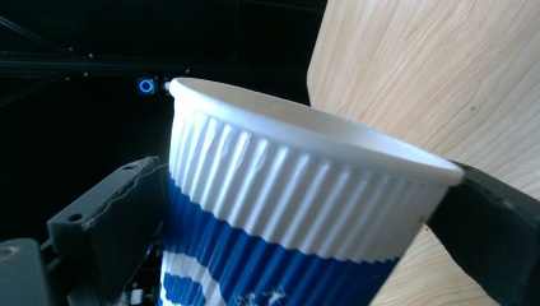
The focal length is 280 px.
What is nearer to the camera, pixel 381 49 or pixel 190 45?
pixel 381 49

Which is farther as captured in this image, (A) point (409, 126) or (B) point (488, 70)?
(A) point (409, 126)

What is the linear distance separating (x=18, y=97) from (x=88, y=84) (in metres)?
0.27

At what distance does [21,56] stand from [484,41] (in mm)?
1613

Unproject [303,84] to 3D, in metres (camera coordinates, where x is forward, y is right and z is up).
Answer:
(1.423, 0.177, 0.349)

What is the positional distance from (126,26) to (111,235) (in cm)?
142.5

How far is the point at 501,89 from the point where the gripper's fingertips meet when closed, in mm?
147

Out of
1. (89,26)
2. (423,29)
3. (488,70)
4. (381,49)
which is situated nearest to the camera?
(488,70)

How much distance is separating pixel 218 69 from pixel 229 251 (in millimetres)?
1372

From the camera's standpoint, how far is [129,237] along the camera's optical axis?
0.07 metres

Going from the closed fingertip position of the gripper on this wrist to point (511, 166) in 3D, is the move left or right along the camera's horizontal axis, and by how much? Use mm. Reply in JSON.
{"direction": "right", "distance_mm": 131}

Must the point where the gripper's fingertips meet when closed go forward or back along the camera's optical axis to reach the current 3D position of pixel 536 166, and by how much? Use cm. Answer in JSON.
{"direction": "forward", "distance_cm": 3.3}

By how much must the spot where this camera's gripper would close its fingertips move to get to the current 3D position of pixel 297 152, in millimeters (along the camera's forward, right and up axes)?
(-68, -4, 7)

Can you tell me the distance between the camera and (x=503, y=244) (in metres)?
0.06

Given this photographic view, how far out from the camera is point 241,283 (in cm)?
6.0

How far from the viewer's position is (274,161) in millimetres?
45

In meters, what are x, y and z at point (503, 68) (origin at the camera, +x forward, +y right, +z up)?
(0.163, 0.139, 0.050)

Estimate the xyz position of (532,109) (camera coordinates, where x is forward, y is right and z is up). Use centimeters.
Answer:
(14.7, 14.1, 2.3)

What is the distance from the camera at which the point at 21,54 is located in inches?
46.99

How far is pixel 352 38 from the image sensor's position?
37.9cm

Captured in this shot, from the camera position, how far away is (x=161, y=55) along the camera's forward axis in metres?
1.33

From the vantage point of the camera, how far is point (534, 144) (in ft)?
0.48

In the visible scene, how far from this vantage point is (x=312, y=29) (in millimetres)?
1305

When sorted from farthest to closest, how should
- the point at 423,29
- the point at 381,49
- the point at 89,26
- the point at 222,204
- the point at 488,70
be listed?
the point at 89,26
the point at 381,49
the point at 423,29
the point at 488,70
the point at 222,204

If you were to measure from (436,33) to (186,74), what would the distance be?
1261 mm

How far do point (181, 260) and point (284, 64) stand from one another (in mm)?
1416

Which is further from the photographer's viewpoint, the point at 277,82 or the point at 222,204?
the point at 277,82
